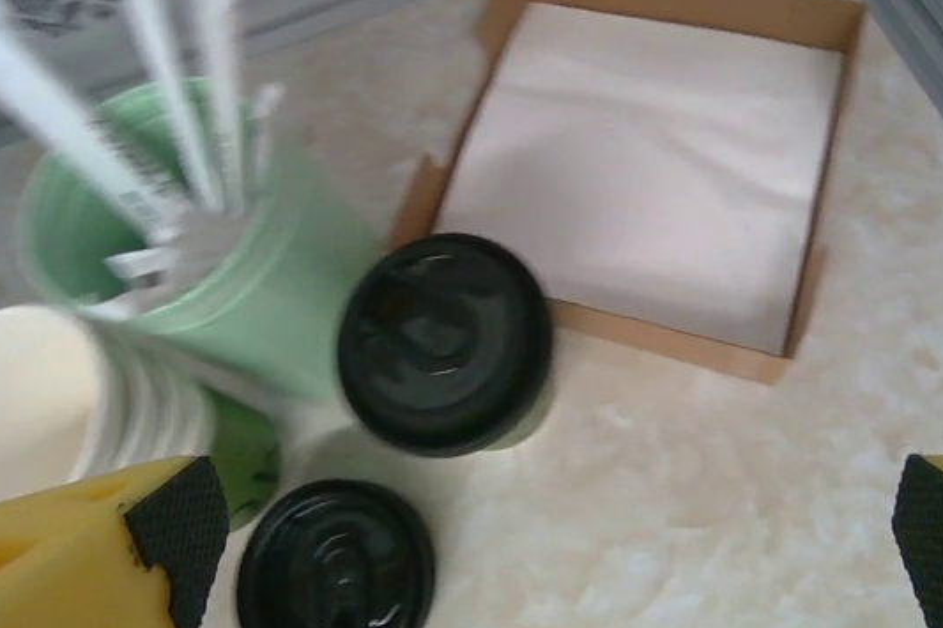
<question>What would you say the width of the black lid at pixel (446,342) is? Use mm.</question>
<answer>Roughly 82 mm.</answer>
